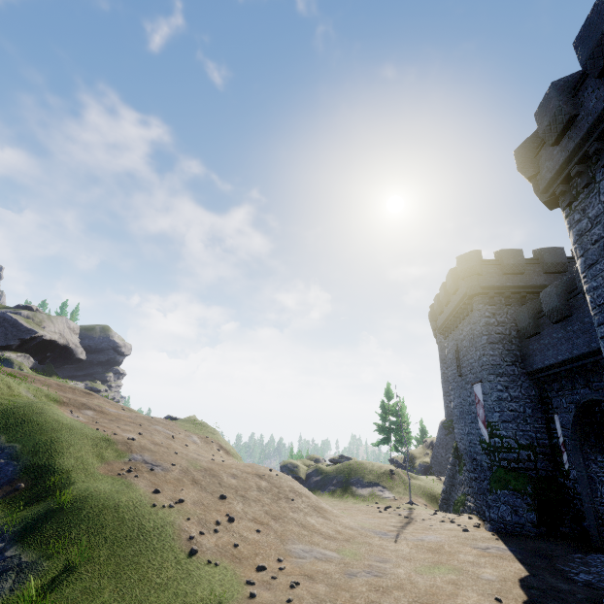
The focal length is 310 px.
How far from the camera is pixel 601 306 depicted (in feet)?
34.5

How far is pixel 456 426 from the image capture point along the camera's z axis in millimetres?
26816

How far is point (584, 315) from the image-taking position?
1450 cm

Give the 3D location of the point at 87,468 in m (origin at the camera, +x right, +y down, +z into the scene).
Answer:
(-9.89, 7.72, 14.34)

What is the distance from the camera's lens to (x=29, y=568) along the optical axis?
8958 millimetres

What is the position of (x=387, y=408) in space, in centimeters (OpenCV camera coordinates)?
(1300, 1609, 4653)

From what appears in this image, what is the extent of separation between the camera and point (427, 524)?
58.2 ft

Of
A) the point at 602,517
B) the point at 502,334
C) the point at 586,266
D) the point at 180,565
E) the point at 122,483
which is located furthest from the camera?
the point at 502,334

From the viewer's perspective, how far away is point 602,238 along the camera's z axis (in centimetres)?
1048

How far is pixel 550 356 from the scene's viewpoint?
56.2 ft

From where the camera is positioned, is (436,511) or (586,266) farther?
(436,511)

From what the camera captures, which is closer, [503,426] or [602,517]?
[602,517]

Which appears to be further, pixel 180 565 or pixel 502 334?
pixel 502 334

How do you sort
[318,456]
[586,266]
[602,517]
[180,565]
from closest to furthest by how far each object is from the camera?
[180,565], [586,266], [602,517], [318,456]

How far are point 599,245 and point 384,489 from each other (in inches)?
960

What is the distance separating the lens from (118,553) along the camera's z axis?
32.2 ft

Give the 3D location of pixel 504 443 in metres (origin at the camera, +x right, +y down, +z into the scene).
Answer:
(12.22, 8.54, 18.53)

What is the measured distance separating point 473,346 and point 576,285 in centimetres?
869

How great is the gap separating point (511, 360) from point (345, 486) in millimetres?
18875

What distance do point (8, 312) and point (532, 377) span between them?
257 feet

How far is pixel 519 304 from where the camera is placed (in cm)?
2136

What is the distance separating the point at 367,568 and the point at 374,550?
7.09 feet

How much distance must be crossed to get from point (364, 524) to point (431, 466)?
32.6 m
